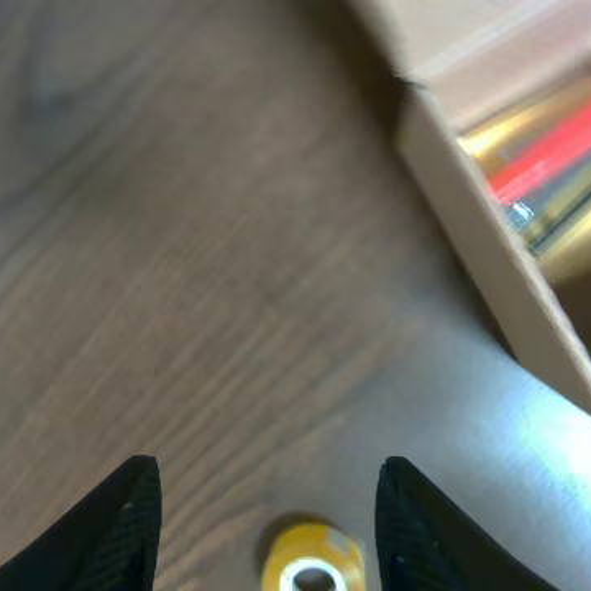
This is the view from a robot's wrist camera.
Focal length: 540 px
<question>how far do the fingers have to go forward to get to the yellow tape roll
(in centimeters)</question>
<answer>12.3</answer>
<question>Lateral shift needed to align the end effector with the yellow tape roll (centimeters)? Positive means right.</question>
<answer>2.7</answer>
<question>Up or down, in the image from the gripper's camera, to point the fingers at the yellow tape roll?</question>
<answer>down</answer>
